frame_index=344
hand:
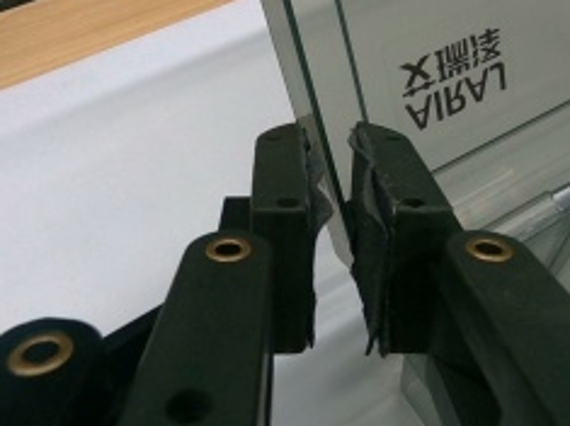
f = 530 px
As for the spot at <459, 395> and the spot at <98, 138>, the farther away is the spot at <98, 138>.
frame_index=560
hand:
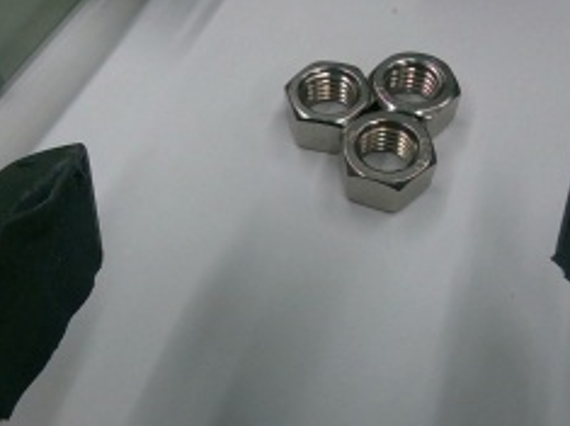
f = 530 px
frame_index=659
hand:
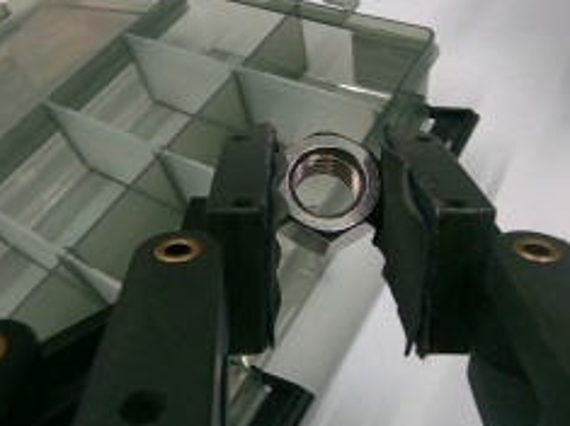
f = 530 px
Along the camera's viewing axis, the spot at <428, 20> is 27.7cm out.
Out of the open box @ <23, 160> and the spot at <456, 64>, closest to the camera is the open box @ <23, 160>.
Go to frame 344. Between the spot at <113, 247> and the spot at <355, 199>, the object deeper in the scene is the spot at <113, 247>.
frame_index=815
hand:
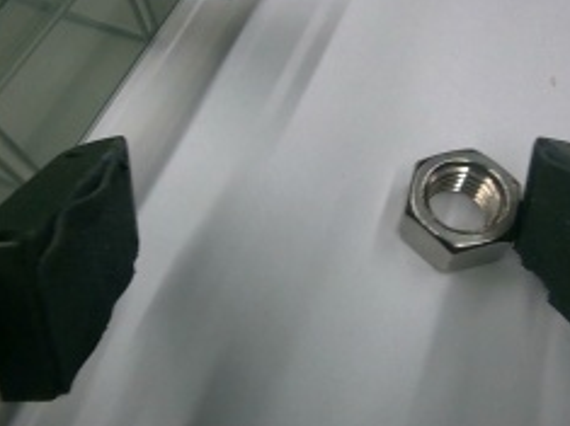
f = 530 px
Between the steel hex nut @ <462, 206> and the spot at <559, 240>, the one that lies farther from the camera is the steel hex nut @ <462, 206>.
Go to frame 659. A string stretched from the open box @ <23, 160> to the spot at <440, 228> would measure 19.2cm.
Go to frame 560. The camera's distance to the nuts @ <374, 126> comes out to 12.6cm.
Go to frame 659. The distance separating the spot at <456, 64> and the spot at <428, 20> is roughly 3.9cm.
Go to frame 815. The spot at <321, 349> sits 10.3cm from the camera.
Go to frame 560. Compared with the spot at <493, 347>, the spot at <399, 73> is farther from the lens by 2.6cm.
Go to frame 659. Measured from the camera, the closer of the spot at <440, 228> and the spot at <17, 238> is the spot at <440, 228>.
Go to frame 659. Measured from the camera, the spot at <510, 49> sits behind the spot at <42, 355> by 18.8cm.
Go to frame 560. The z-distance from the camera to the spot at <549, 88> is 14.2cm.
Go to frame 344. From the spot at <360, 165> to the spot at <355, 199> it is 0.8cm.
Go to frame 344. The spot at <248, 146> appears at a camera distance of 18.5cm.
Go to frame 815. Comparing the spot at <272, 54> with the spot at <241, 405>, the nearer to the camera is the spot at <241, 405>.
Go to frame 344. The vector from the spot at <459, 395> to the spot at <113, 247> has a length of 11.9cm.
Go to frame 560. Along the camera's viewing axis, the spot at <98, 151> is 14.2cm out.
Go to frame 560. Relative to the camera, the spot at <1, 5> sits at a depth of 14.1cm.
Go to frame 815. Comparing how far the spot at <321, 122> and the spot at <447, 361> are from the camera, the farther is the spot at <321, 122>.
